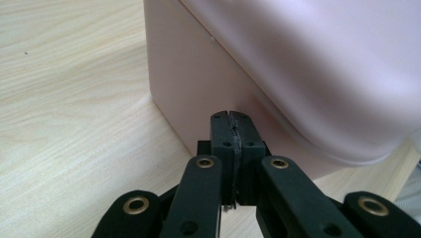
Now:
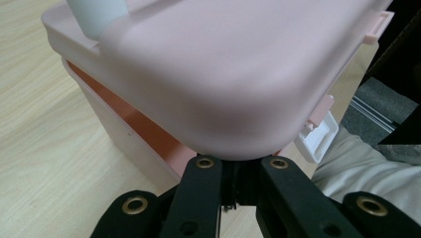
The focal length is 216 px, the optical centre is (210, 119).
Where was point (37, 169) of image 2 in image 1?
[71, 122]
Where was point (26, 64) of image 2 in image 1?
[86, 18]
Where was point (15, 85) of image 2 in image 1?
[71, 35]
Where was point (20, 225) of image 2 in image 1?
[39, 179]
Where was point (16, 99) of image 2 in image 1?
[68, 48]
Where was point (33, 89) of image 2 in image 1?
[87, 42]
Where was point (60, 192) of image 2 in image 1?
[89, 153]
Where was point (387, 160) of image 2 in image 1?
out of view
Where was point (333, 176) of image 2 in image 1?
hidden
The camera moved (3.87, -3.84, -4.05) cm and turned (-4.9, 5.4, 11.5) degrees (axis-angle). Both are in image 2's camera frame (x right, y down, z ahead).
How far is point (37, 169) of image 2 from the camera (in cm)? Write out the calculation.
Same point in image 1: (71, 122)
Lens distortion: small
Corrected for the turn = (71, 122) rotated by (4.9, -5.4, -11.5) degrees = (43, 135)
Parallax in y = 135 - 169 = -34 px
Pixels from centre = 135 - 119 = 16 px
Depth = (focal length · move down - pixels from centre · move ahead) / parallax = (216 · (-3.84) - 16 · (-4.05)) / (-34) = (-829.44 - (-64.8)) / (-34) = -764.64 / (-34) = 22.5 cm
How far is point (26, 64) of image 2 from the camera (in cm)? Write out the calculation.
Same point in image 1: (86, 18)
Lens distortion: small
Corrected for the turn = (86, 18) rotated by (4.9, -5.4, -11.5) degrees = (29, 19)
Parallax in y = 19 - 64 = -45 px
Pixels from centre = 19 - 119 = -100 px
Depth = (focal length · move down - pixels from centre · move ahead) / parallax = (216 · (-3.84) - (-100) · (-4.05)) / (-45) = (-829.44 - 405) / (-45) = -1234.44 / (-45) = 27.4 cm
